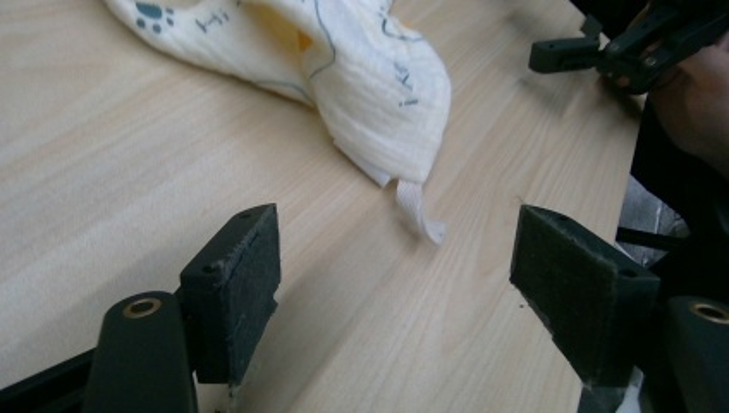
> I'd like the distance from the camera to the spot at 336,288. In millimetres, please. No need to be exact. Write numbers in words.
One hundred forty-one millimetres.
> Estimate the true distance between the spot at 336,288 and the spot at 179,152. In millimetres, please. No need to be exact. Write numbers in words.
Seventy-seven millimetres.
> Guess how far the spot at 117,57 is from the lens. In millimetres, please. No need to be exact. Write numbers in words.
One hundred forty-two millimetres.
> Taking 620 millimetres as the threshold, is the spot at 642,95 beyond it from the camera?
No.
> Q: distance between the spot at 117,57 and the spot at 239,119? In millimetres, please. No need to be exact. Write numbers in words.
Forty-nine millimetres.
